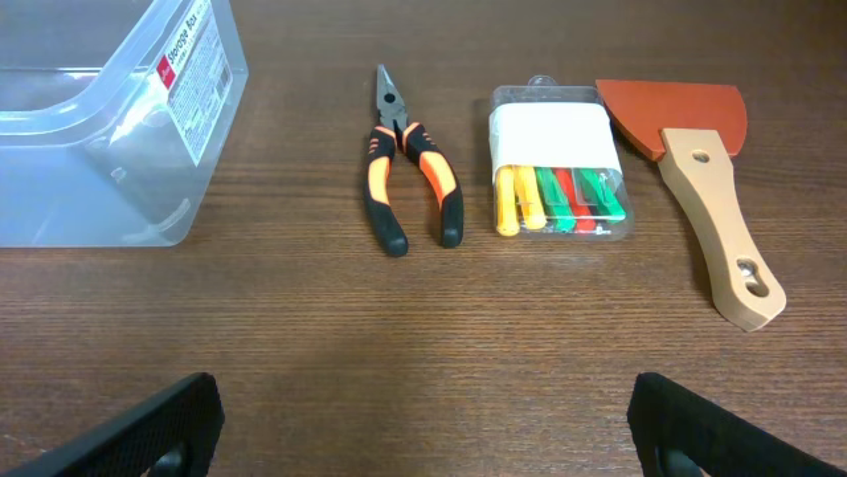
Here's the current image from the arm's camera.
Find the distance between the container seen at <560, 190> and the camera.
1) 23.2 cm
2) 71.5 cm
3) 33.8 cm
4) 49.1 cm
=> 1
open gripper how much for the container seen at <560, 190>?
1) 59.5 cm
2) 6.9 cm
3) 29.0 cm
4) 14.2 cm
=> 2
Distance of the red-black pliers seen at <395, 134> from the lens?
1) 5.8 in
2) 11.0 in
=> 2
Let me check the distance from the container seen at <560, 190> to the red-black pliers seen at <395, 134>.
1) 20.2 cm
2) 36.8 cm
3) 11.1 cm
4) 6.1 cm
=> 3
